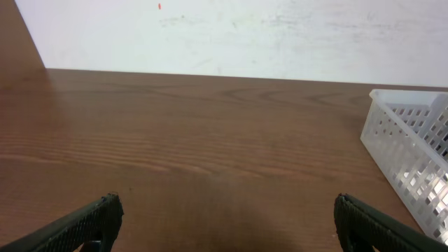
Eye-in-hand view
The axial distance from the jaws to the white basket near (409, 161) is 16 cm.
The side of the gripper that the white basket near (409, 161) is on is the right.
